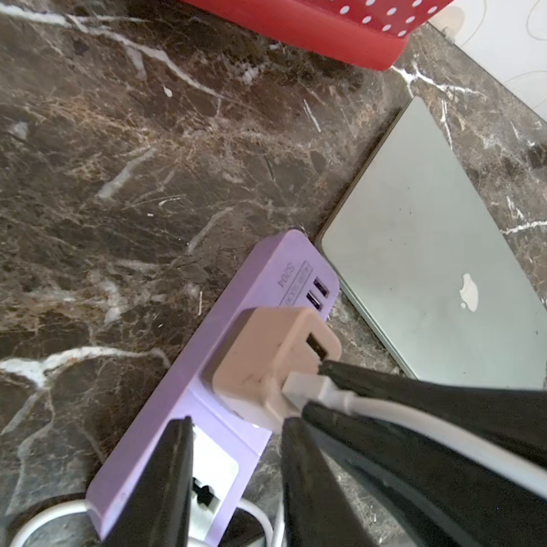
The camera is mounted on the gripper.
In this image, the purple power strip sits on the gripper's right.
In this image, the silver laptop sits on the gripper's right.
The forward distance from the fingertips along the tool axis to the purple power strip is 0.096 m.
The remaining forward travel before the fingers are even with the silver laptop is 0.189 m.
